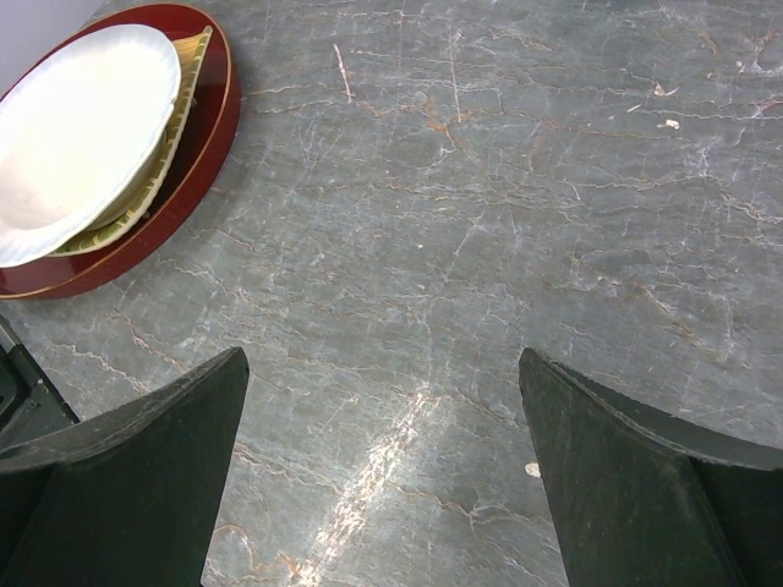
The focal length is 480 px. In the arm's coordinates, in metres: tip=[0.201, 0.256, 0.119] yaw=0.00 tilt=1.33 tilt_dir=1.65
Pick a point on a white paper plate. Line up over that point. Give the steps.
White paper plate: at (82, 121)
Going straight down, the gripper lands at: (452, 422)
Error right in the picture ≈ -0.274 m
Error up in the picture ≈ 0.247 m
Picture right, in the arm's axes = (cos(yaw), sin(yaw)) = (cos(0.00), sin(0.00)) = (1.000, 0.000)
Picture up, in the arm's axes = (-sin(yaw), cos(yaw)) = (0.000, 1.000)
Move = error right · picture right + error up · picture up = -0.274 · (1.000, 0.000) + 0.247 · (0.000, 1.000) = (-0.274, 0.247) m
New position = tip + move = (0.201, 0.256) + (-0.274, 0.247) = (-0.073, 0.503) m
Length of the move = √((-0.274)² + 0.247²) = 0.369 m
Lined up to begin with (within 0.02 m)? 0.369 ≥ 0.02, so no
